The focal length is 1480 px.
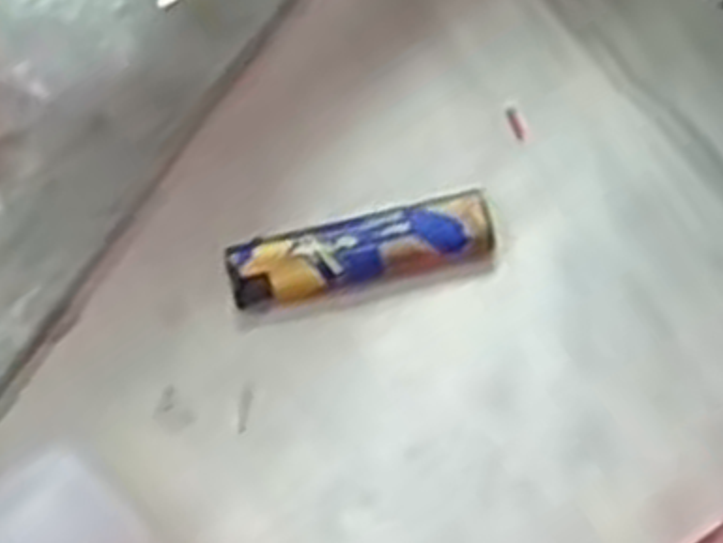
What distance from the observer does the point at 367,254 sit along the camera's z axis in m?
0.445

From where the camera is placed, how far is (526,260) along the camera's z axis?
457mm

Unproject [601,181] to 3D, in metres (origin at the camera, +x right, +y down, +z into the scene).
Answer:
(0.075, -0.028, 0.464)

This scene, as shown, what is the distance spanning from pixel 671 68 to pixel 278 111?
0.125 metres

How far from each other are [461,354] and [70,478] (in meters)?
0.120

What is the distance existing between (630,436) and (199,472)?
0.126m

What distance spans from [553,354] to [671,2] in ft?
0.401

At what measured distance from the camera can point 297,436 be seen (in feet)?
1.422

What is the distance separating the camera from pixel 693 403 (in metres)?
0.444

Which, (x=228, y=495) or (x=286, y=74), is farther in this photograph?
(x=286, y=74)

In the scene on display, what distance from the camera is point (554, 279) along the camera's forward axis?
45.5cm

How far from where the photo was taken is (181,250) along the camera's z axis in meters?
0.452

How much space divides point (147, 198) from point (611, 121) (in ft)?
0.484

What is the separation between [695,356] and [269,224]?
0.134 meters

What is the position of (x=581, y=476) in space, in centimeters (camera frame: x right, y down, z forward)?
(6.3, 5.9, 43.6)

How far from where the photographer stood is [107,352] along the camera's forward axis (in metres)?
0.441

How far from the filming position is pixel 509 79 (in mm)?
474

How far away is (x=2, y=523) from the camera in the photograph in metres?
0.398

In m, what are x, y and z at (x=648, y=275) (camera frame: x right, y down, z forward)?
(0.087, 0.001, 0.455)
